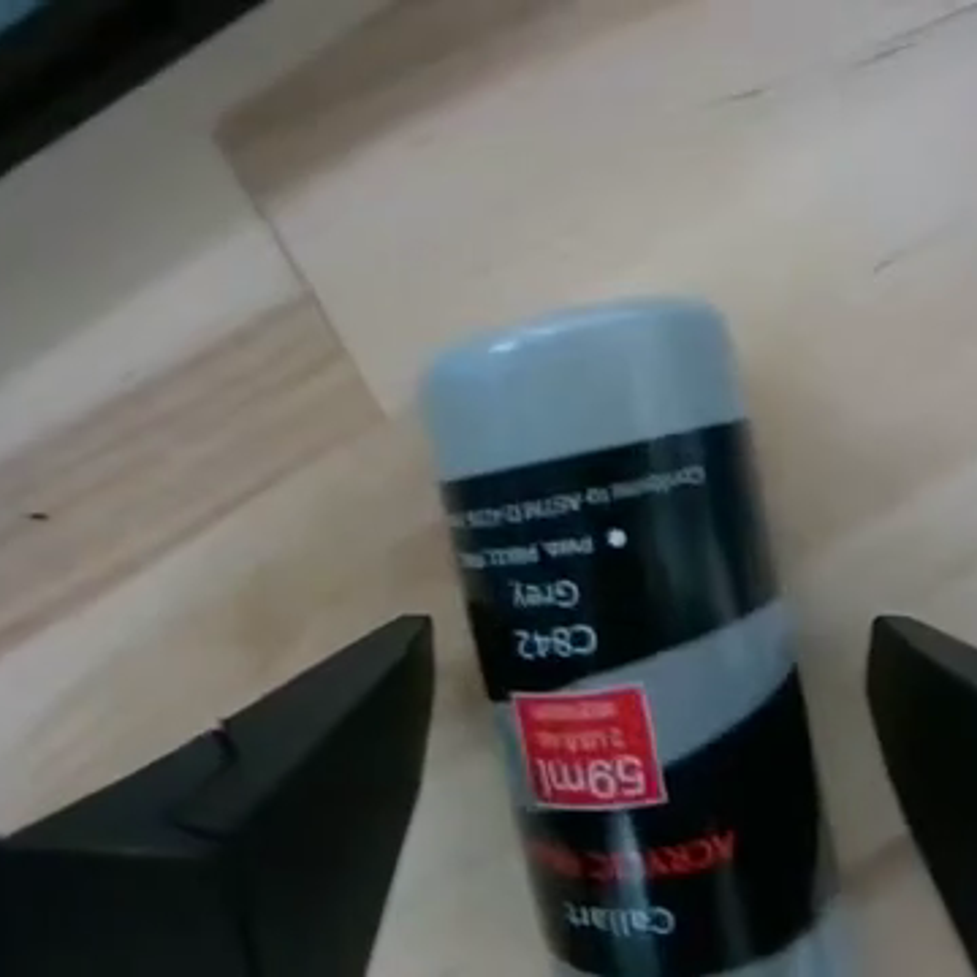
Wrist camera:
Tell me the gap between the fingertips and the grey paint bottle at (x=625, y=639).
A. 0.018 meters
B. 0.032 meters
B
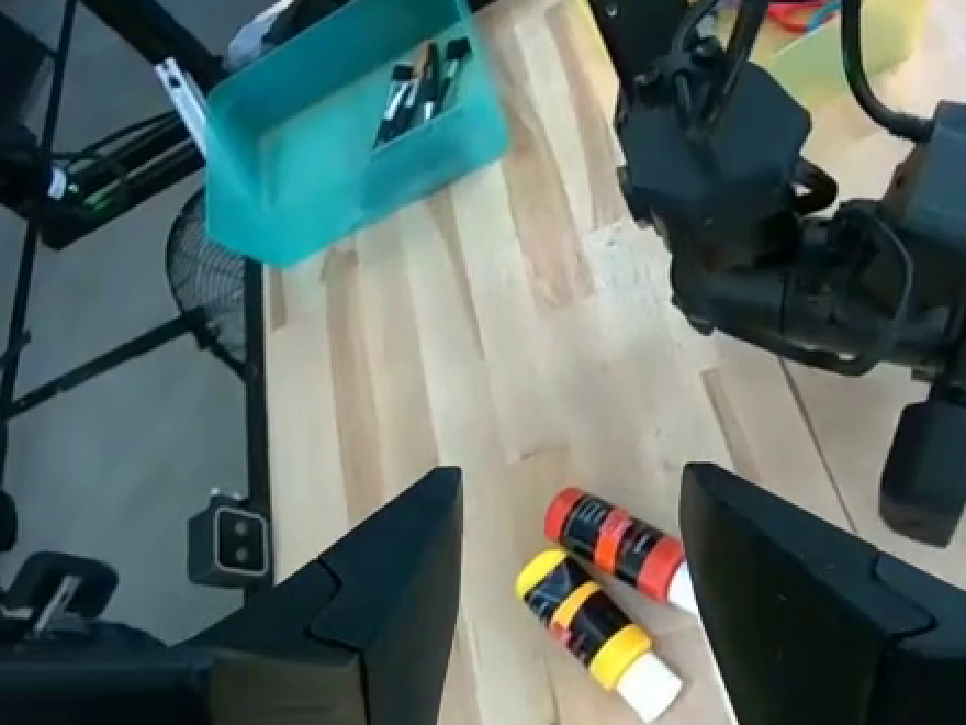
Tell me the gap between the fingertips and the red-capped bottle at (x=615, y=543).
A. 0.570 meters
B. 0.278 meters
B
